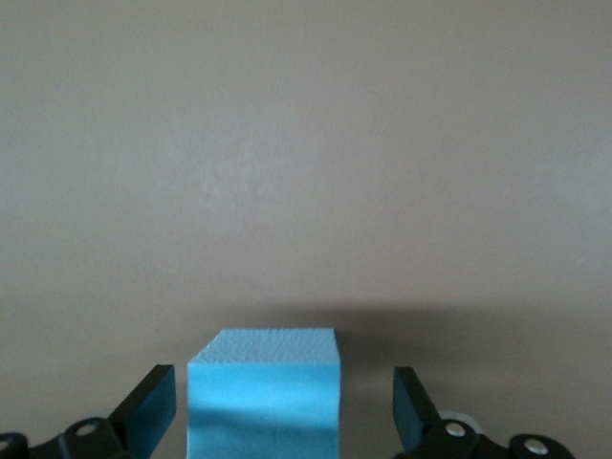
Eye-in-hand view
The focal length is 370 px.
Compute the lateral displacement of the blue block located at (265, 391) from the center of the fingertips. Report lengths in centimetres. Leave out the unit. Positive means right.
-0.5

